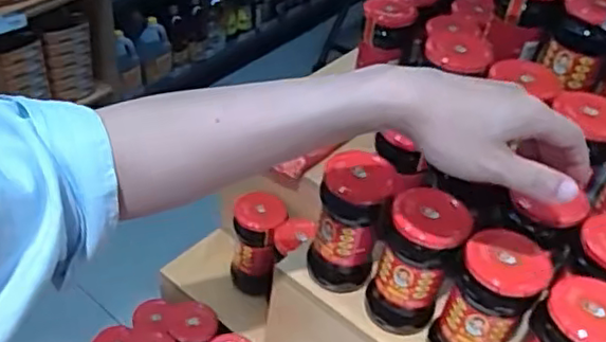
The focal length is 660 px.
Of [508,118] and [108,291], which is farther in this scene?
[108,291]

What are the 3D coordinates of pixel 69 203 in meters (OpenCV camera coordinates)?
(-0.144, 0.020, 0.391)

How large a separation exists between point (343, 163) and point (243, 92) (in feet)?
0.642

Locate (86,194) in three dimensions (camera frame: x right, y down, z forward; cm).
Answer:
(-13.2, 1.4, 38.9)

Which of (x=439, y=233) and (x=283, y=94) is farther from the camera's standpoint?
(x=439, y=233)

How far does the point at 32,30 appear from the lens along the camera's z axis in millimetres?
1814

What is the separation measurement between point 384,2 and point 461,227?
15.50 inches

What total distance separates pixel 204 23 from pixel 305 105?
2471 mm

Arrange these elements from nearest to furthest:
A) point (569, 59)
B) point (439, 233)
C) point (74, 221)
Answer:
point (74, 221) → point (439, 233) → point (569, 59)

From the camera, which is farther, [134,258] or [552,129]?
[134,258]

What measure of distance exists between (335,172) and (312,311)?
178 mm

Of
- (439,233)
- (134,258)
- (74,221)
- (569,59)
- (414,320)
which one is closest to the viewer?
(74,221)

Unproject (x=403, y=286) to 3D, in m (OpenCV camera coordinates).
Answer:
(0.087, 0.103, 0.592)

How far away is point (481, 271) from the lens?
0.541 m

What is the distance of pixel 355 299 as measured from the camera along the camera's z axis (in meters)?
0.666

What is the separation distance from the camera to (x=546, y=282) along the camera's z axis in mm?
533

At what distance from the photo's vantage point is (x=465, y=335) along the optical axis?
0.570m

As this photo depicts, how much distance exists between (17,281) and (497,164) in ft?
0.969

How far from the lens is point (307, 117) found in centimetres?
41.4

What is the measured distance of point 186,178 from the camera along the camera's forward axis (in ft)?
1.405

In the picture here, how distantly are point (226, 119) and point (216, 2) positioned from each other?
8.293 feet

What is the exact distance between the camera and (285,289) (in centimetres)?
69.8

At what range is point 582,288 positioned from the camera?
1.740 ft
